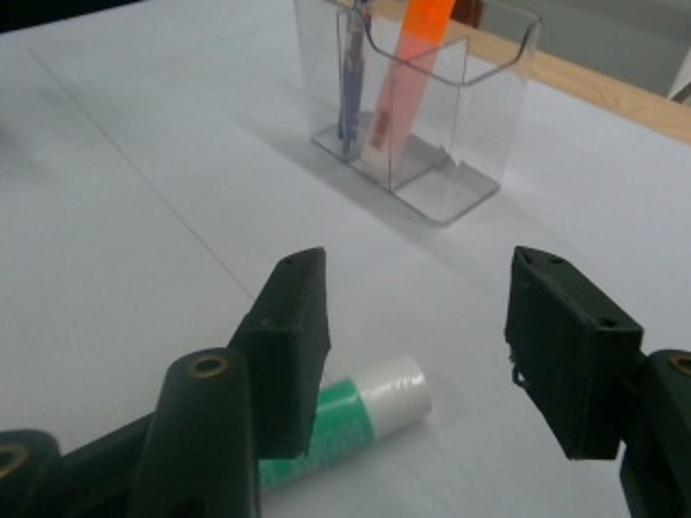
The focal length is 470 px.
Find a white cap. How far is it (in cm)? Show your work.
Pixel: (391, 385)
Opposite edges: (366, 406), (426, 382)
Span in pixels = √((426 − 366)² + (406 − 382)²) = 65 px
Actual span ≈ 2.5 cm
Distance = focal length × actual span ÷ span in pixels = 470 × 2.5 ÷ 65 = 18.1 cm
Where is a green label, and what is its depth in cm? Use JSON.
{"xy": [342, 434], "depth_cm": 16.5}
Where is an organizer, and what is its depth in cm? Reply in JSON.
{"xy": [411, 100], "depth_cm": 23.0}
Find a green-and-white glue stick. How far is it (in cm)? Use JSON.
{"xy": [370, 404], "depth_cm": 17.0}
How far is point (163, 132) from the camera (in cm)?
33.6
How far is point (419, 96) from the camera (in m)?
0.224
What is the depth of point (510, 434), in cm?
18.6
